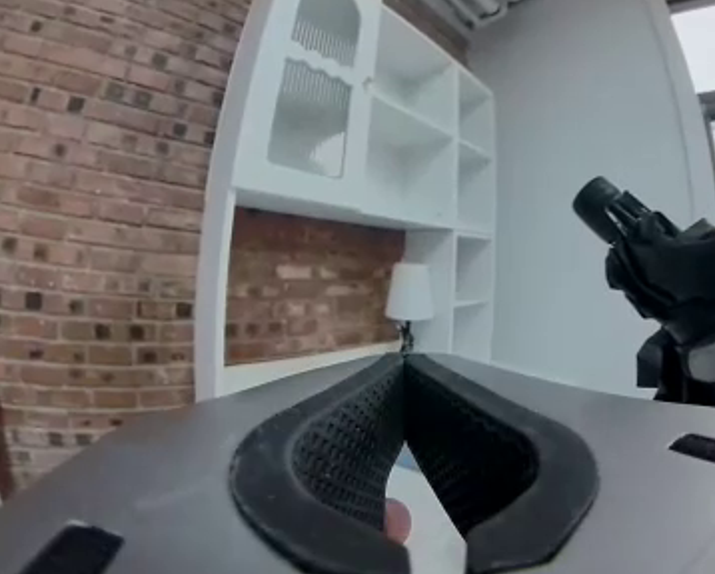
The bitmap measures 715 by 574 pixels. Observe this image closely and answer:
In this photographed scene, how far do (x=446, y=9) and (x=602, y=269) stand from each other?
5.354 feet

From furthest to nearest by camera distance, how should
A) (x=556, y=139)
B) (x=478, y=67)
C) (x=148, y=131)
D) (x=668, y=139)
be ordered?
1. (x=478, y=67)
2. (x=556, y=139)
3. (x=668, y=139)
4. (x=148, y=131)

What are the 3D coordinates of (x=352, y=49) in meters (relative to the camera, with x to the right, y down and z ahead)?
(-0.028, -0.584, 0.601)

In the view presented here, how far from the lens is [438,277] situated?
3.326 feet

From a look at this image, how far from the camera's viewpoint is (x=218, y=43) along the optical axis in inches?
26.46

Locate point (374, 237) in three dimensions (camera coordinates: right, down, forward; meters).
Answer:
(0.063, -0.188, 1.140)

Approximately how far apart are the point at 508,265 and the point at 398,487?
3.636 ft

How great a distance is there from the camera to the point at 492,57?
1260 mm

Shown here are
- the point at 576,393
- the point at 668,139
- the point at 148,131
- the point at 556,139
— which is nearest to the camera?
the point at 576,393

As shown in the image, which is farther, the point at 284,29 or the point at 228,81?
the point at 228,81

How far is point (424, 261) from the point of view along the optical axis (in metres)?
1.059

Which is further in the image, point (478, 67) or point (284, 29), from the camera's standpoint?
point (478, 67)

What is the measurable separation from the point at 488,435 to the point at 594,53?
1.687 metres

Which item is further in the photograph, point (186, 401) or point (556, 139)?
point (556, 139)

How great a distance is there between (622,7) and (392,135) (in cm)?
135.7

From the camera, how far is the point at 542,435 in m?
0.062

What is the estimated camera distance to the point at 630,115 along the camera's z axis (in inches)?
31.87

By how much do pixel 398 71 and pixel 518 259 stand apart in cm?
98.5

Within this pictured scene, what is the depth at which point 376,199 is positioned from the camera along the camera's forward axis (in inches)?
40.65

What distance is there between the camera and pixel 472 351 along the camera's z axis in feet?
4.050

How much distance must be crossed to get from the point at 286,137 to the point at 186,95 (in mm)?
406

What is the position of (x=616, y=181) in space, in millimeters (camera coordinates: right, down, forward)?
(1047, -374, 910)

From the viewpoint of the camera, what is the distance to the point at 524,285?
4.139 feet
